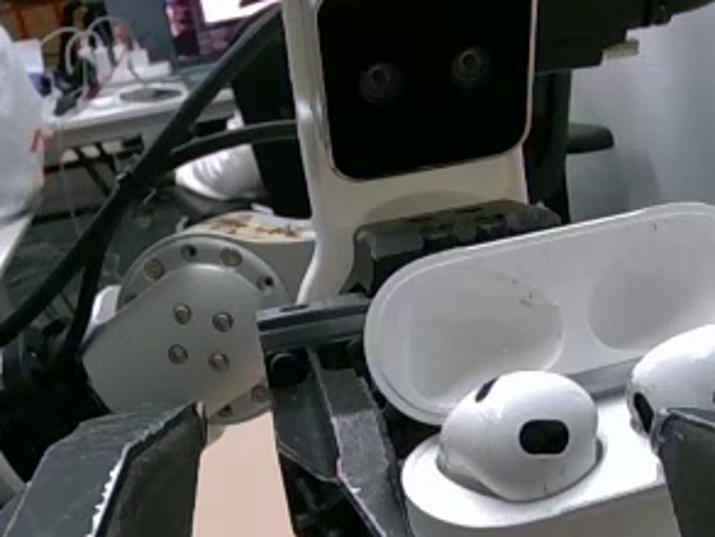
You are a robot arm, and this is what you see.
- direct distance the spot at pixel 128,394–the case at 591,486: 19 centimeters
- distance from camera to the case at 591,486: 11 centimeters
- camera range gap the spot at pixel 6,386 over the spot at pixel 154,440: 20 centimeters
